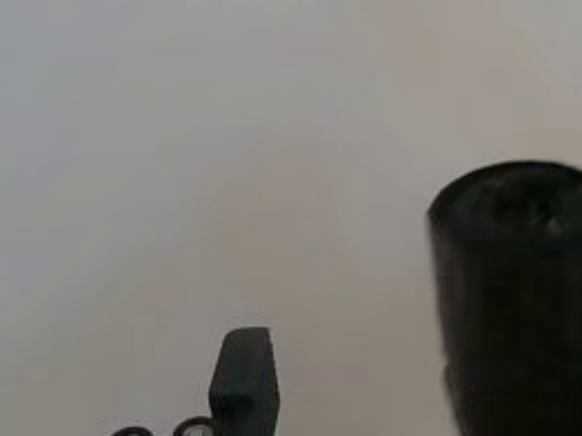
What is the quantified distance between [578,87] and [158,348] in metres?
0.25

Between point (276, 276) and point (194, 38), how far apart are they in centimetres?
9.4

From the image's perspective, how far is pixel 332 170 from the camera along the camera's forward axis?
1.147 ft

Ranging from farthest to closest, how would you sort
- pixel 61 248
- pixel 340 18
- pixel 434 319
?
pixel 434 319, pixel 340 18, pixel 61 248

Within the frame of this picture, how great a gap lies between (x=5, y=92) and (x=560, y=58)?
265mm

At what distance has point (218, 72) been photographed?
312 millimetres

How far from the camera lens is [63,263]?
11.49 inches

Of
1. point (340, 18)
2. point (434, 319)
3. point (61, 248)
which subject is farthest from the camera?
point (434, 319)

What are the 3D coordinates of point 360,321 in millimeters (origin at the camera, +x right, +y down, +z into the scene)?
(30, 44, 375)

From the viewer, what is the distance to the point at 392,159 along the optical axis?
36.8 cm

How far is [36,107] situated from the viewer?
0.912 feet

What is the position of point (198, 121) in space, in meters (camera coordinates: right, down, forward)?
(-0.030, -0.032, 0.311)

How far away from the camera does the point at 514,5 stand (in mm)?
396

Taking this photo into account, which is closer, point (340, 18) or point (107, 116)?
point (107, 116)

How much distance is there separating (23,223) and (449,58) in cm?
19.0

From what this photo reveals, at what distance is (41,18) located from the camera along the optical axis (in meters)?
0.27

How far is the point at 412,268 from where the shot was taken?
387 millimetres

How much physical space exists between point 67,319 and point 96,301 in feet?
0.04

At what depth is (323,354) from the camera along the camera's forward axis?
14.41 inches

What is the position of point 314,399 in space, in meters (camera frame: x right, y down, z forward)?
(0.010, 0.076, 0.367)

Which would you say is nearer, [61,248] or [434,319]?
[61,248]
